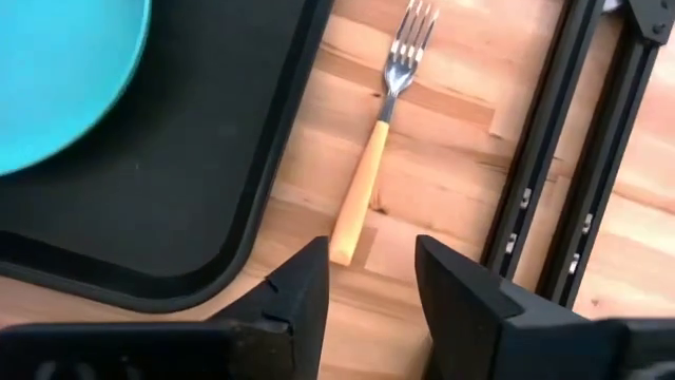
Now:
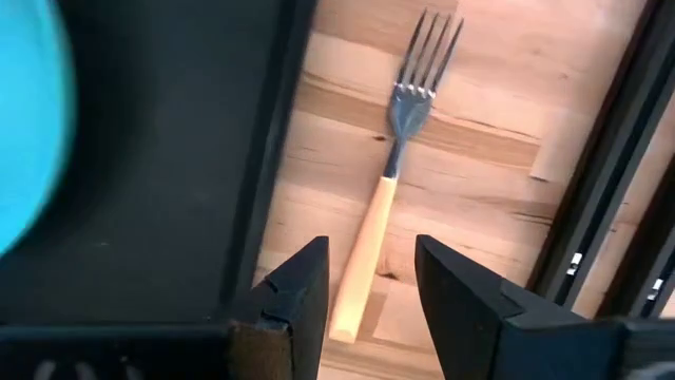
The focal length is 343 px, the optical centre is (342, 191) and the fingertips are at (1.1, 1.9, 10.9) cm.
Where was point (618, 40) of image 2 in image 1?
[544, 39]
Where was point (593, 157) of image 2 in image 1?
[532, 121]
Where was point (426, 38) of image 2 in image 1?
[411, 24]
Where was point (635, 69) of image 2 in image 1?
[556, 57]
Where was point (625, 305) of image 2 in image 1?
[566, 240]
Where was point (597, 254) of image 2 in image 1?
[539, 200]
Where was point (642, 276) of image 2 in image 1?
[576, 215]
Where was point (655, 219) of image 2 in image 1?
[581, 172]
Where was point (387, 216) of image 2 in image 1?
[380, 157]
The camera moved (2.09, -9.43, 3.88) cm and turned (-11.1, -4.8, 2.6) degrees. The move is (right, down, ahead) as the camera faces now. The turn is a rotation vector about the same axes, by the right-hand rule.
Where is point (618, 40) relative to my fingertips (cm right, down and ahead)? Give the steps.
Match in image 1: (544, 39)
Lens distortion: small
Corrected for the turn = (544, 39) rotated by (11.1, 4.8, -2.6) degrees = (603, -74)
Shift in y = -74 − 40 = -114 px
Pixels from centre = -74 − 191 = -265 px
Depth = (focal length × move down − pixels from centre × move ahead) ÷ shift = (343 × (-9.43) − (-265) × 3.88) ÷ (-114) = (-3234.49 − (-1028.2)) ÷ (-114) = -2206.29 ÷ (-114) = 19.4 cm
Right of the camera ≈ 15.8 cm
Down from the camera ≈ -8.6 cm
From the fingertips = (right, down, depth) − fingertips = (15.8, -8.6, 19.4) − (1.1, 1.9, 10.9) = (14.7, -10.5, 8.5) cm
If I closed now, would that point be between the fingertips? no
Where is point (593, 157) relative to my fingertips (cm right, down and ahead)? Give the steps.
Match in image 1: (532, 121)
Lens distortion: small
Corrected for the turn = (532, 121) rotated by (11.1, 4.8, -2.6) degrees = (581, 31)
Shift in y = 31 − 157 = -126 px
Pixels from centre = 31 − 191 = -160 px
Depth = (focal length × move down − pixels from centre × move ahead) ÷ shift = (343 × (-9.43) − (-160) × 3.88) ÷ (-126) = (-3234.49 − (-620.8)) ÷ (-126) = -2613.69 ÷ (-126) = 20.7 cm
Right of the camera ≈ 15.3 cm
Down from the camera ≈ -2.0 cm
From the fingertips = (right, down, depth) − fingertips = (15.3, -2.0, 20.7) − (1.1, 1.9, 10.9) = (14.2, -3.9, 9.8) cm
If I closed now, would that point be between the fingertips? no
